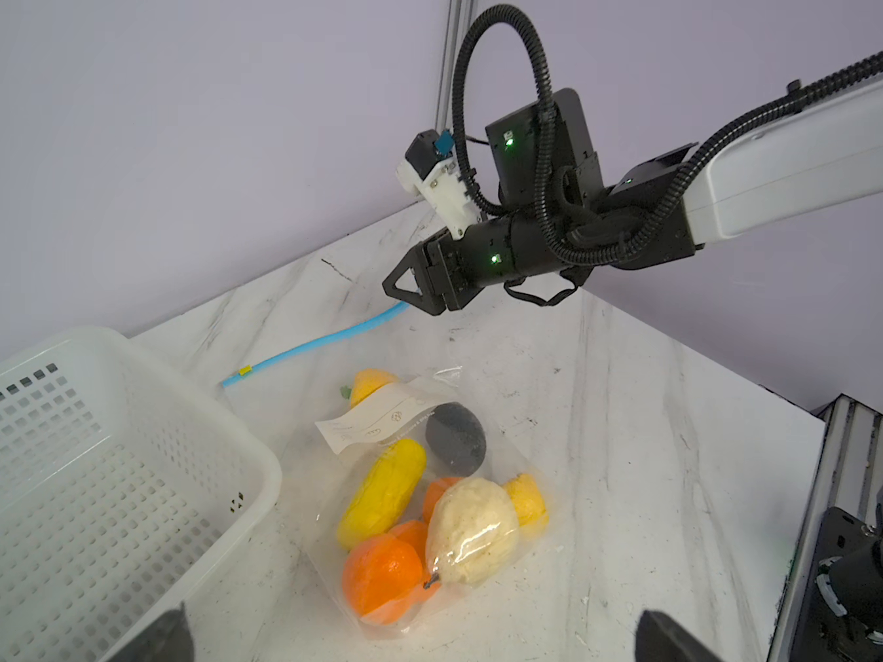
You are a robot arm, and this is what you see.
Estimate depth: the food at (384, 495). Answer in cm. Round it. Tell me briefly.
Looks like 40 cm.

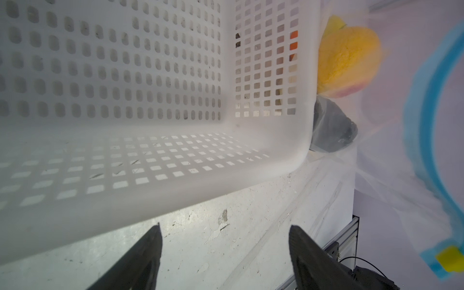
Estimate depth: the white basket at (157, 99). Answer in cm. Round it. Tell me briefly.
Looks like 18 cm.

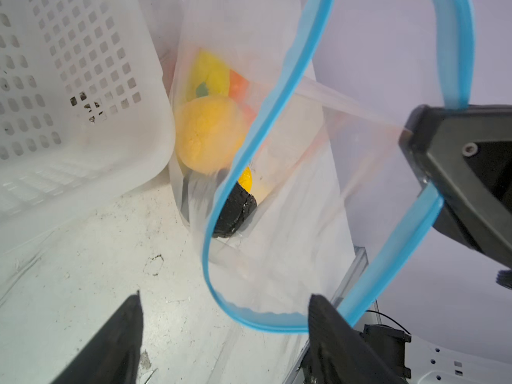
Estimate depth: the white basket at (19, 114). Answer in cm. Round it. Tell me briefly.
Looks like 21 cm.

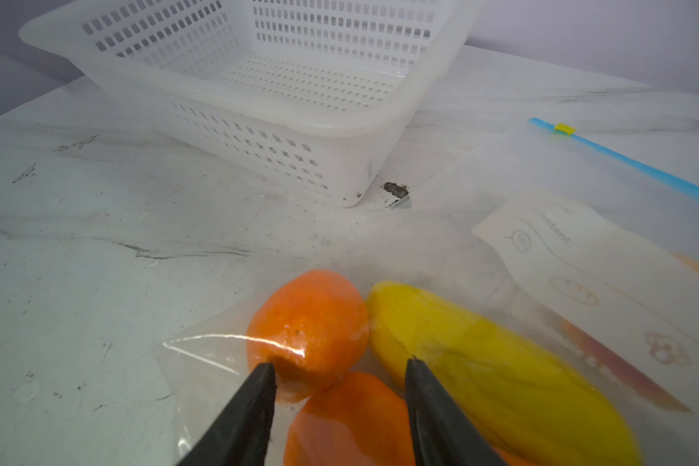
Estimate depth: the white perforated basket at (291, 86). Answer in cm. Round it. Tell me briefly.
Looks like 33 cm.

